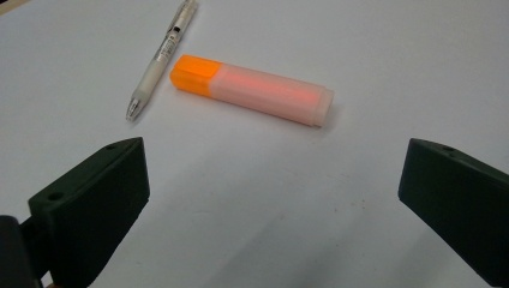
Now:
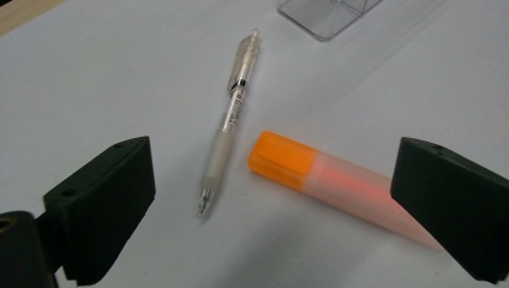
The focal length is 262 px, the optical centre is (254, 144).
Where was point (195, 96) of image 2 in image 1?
[140, 44]
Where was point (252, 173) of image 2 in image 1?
[177, 90]
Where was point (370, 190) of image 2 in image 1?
[259, 82]
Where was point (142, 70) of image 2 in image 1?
[100, 30]
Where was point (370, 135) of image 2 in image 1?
[275, 58]
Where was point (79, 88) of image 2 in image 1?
[48, 45]
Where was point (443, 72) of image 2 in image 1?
[339, 14]
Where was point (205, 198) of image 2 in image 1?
[135, 106]
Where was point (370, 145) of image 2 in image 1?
[273, 65]
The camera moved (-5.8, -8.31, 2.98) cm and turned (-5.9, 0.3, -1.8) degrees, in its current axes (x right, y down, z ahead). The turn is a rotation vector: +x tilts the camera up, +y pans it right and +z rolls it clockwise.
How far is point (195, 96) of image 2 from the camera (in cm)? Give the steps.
In image 1: (140, 44)
Lens distortion: small
With the camera's turn undone = (140, 44) rotated by (5.9, -0.3, 1.8) degrees = (137, 8)
Parallax in y = 8 − 96 = -88 px
Pixels from centre = 8 − 144 = -136 px
Depth = (focal length × move down − pixels from centre × move ahead) / parallax = (262 × (-8.31) − (-136) × 2.98) / (-88) = (-2177.22 − (-405.28)) / (-88) = -1771.94 / (-88) = 20.1 cm
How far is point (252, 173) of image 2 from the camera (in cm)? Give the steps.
In image 1: (177, 90)
Lens distortion: small
With the camera's turn undone = (177, 90) rotated by (5.9, -0.3, 1.8) degrees = (176, 59)
Parallax in y = 59 − 173 = -114 px
Pixels from centre = 59 − 144 = -85 px
Depth = (focal length × move down − pixels from centre × move ahead) / parallax = (262 × (-8.31) − (-85) × 2.98) / (-114) = (-2177.22 − (-253.3)) / (-114) = -1923.92 / (-114) = 16.9 cm
